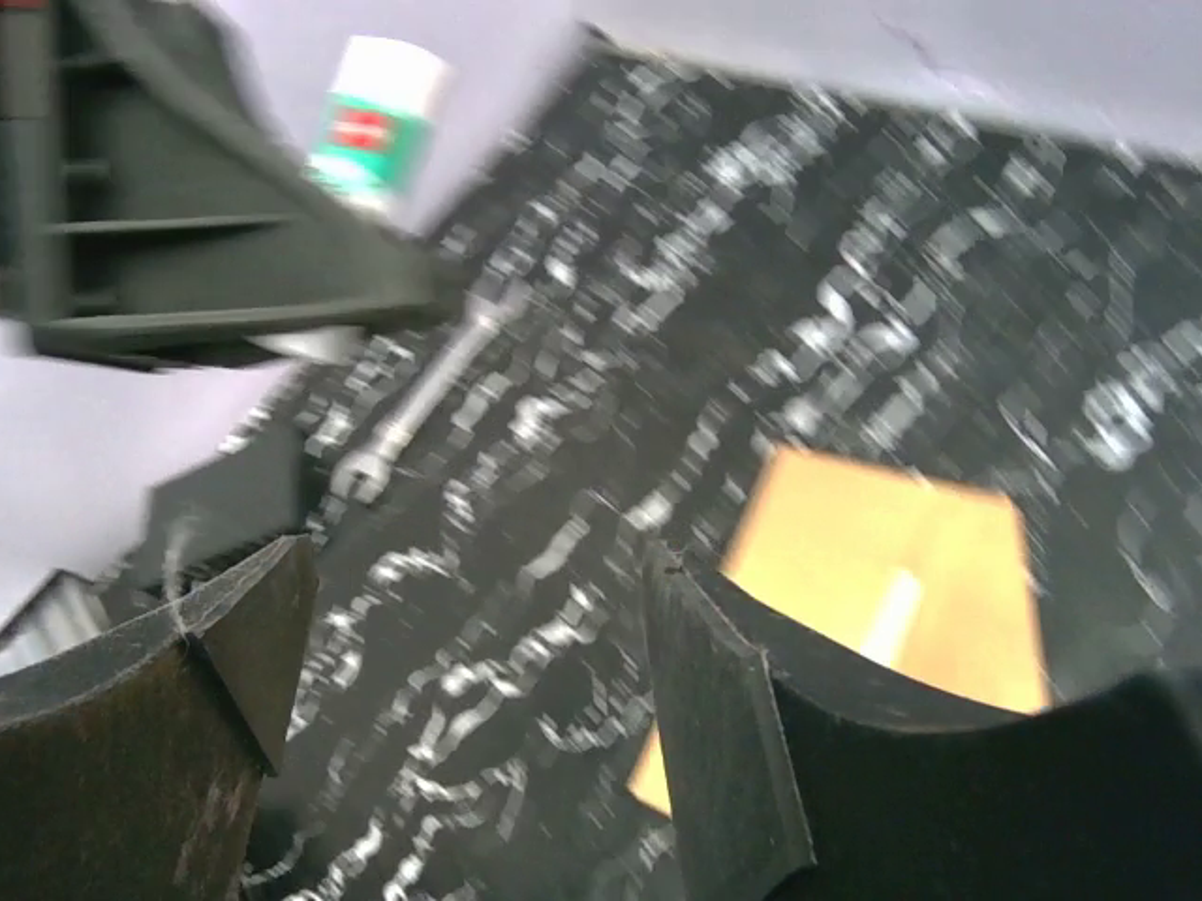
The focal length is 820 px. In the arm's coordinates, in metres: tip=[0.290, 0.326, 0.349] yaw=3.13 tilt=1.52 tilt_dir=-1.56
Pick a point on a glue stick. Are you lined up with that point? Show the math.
Glue stick: at (384, 94)
Going straight down, the gripper lands at: (795, 858)
Gap right in the picture ~ -0.005 m
Gap up in the picture ~ 0.101 m
Picture right, in the arm's axes = (cos(yaw), sin(yaw)) = (cos(3.13), sin(3.13)) = (-1.000, 0.012)
Picture up, in the arm's axes = (-sin(yaw), cos(yaw)) = (-0.012, -1.000)
Move = gap right * picture right + gap up * picture up = -0.005 * (-1.000, 0.012) + 0.101 * (-0.012, -1.000) = (0.004, -0.101) m
New position = tip + move = (0.290, 0.326) + (0.004, -0.101) = (0.294, 0.225) m
Length of the move = sqrt(0.004**2 + (-0.101)**2) = 0.101 m
Lined up (within 0.02 m)? 0.101 >= 0.02, so no
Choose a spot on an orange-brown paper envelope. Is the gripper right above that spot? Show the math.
Orange-brown paper envelope: at (881, 552)
Going straight down, the gripper lands at: (795, 858)
Gap right in the picture ~ 0.077 m
Gap up in the picture ~ 0.143 m
Picture right, in the arm's axes = (cos(yaw), sin(yaw)) = (cos(3.13), sin(3.13)) = (-1.000, 0.012)
Picture up, in the arm's axes = (-sin(yaw), cos(yaw)) = (-0.012, -1.000)
Move = gap right * picture right + gap up * picture up = 0.077 * (-1.000, 0.012) + 0.143 * (-0.012, -1.000) = (-0.079, -0.142) m
New position = tip + move = (0.290, 0.326) + (-0.079, -0.142) = (0.211, 0.184) m
Length of the move = sqrt((-0.079)**2 + (-0.142)**2) = 0.162 m
Lined up (within 0.02 m)? 0.162 >= 0.02, so no
